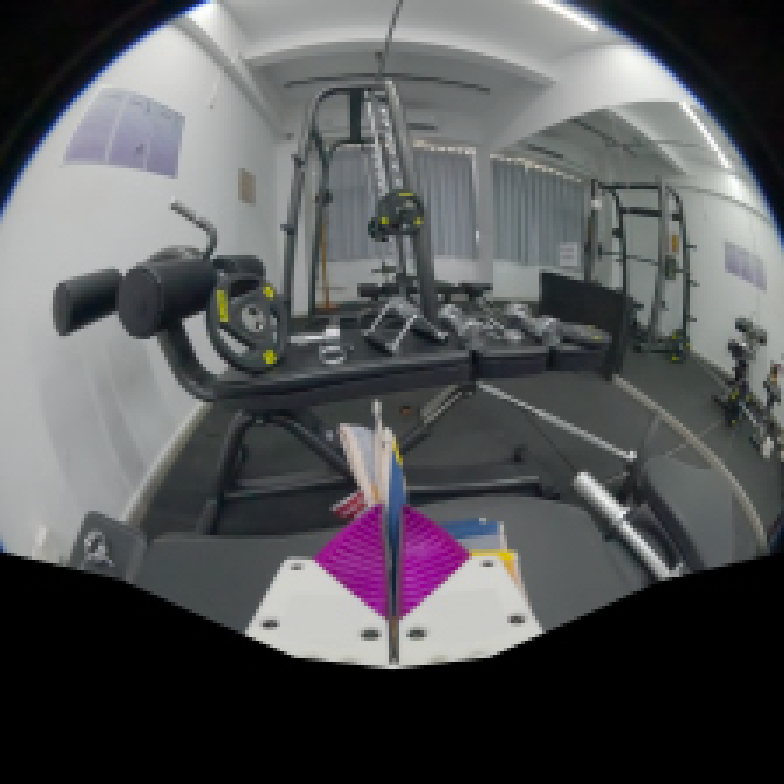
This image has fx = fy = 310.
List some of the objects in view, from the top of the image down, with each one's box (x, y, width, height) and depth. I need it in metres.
- gray curtain: [326, 147, 150, 115]; 3.849 m
- gray curtain: [494, 161, 94, 105]; 4.164 m
- black weight plate: [206, 273, 81, 101]; 0.670 m
- black weight plate: [560, 322, 52, 28]; 0.768 m
- black weight bench: [158, 326, 444, 210]; 0.678 m

